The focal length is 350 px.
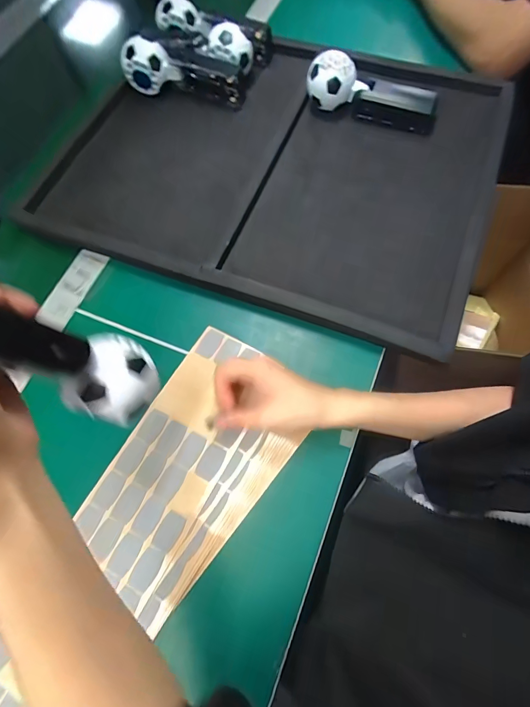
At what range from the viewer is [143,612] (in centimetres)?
31.1

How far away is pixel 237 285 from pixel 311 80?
29.6cm

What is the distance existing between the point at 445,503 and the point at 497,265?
71.2 centimetres

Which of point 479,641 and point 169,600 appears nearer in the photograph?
point 479,641

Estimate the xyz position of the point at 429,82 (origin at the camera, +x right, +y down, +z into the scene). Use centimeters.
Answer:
(22.3, -36.6, 43.8)

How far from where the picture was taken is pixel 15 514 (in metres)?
0.183

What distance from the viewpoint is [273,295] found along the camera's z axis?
371 millimetres

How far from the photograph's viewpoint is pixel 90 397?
237 mm

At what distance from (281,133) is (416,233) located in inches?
9.42

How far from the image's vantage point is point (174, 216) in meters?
0.447

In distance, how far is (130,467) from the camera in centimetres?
34.9

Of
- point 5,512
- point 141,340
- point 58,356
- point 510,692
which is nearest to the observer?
point 510,692

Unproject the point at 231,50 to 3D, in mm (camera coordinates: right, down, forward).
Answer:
(-43, -407, 453)

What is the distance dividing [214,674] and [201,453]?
0.559 feet

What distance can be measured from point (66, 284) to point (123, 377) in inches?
10.17

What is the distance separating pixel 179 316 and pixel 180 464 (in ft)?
0.537

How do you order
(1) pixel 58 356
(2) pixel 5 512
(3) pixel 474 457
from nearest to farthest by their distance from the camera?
(2) pixel 5 512 < (1) pixel 58 356 < (3) pixel 474 457

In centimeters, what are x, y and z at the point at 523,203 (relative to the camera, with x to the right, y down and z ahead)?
(49.7, -28.9, 62.2)

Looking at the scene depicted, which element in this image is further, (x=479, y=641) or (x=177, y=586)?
(x=177, y=586)

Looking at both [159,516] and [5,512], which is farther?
[159,516]

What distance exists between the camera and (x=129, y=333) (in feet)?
1.330

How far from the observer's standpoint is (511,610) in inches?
5.98

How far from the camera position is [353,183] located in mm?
419
